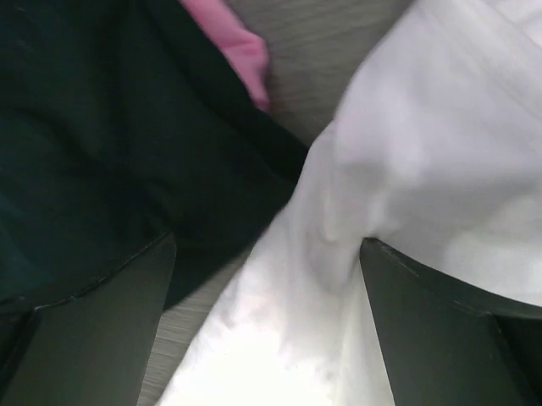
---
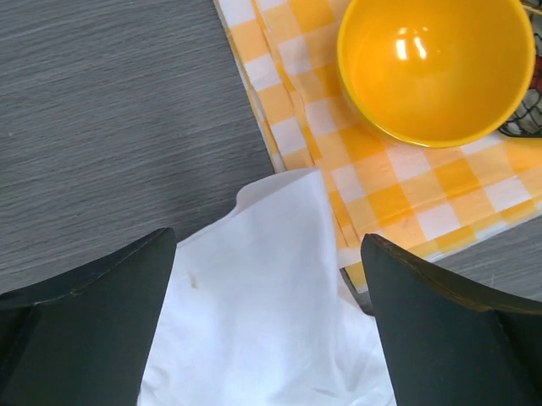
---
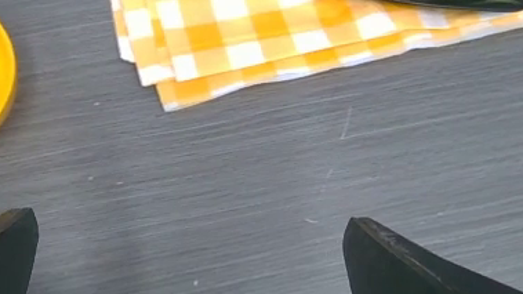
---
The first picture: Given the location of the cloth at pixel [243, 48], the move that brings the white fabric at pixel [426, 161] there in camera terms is 7.0 cm left, 5.1 cm up and 2.0 cm forward.
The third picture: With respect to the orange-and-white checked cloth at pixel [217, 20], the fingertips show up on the left side of the frame.
